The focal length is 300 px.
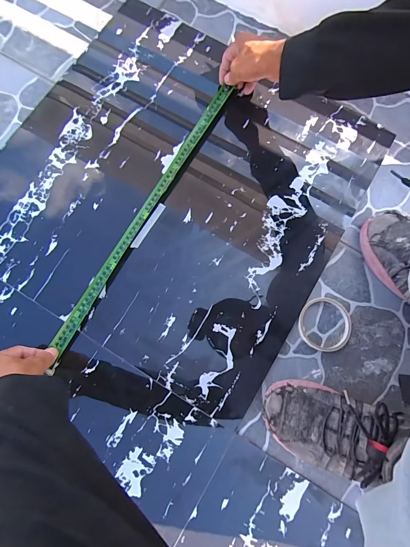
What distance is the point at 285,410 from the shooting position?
1.388ft

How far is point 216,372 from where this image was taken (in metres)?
0.462

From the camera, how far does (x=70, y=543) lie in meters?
0.161

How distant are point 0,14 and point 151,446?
87.0 cm

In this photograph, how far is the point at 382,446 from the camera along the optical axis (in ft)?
1.168

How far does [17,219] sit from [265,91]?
1.667 feet

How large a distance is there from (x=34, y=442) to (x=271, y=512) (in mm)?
369

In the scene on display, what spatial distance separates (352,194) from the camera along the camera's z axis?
1.709 ft

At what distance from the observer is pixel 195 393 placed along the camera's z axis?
0.457 meters

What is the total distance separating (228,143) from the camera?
534 mm

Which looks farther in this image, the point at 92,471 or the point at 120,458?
the point at 120,458

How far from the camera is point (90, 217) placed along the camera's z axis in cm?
50.9

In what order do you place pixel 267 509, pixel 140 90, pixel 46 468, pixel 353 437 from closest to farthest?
pixel 46 468
pixel 353 437
pixel 267 509
pixel 140 90

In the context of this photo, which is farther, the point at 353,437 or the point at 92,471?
the point at 353,437

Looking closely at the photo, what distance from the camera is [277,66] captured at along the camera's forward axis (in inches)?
17.75

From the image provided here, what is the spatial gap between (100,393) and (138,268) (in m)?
0.200

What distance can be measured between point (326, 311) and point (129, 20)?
676 mm

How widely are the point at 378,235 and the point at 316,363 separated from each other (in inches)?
9.19

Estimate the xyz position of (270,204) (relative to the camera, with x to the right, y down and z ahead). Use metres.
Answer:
(0.115, -0.121, 0.518)

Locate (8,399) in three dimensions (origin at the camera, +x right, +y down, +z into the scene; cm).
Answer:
(-18.9, 12.1, 28.5)

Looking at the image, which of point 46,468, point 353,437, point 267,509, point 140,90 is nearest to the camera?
point 46,468

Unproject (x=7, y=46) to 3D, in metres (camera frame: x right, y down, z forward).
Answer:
(-0.396, -0.456, 0.595)
